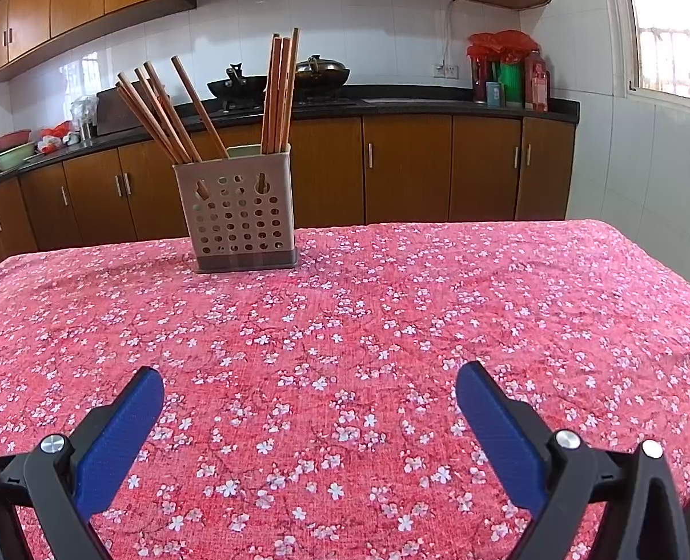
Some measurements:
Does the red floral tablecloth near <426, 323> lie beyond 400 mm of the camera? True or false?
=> false
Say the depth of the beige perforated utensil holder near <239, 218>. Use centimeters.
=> It's roughly 39.1 cm from the lens.
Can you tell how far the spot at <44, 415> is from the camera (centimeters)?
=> Roughly 20.1 cm from the viewpoint.
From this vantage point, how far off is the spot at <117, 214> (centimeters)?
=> Estimated at 147.4 cm.
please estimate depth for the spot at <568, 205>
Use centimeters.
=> The camera is 167.1 cm from the spot at <568, 205>.
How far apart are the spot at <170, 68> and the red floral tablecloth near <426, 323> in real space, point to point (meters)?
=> Just about 2.139 m.
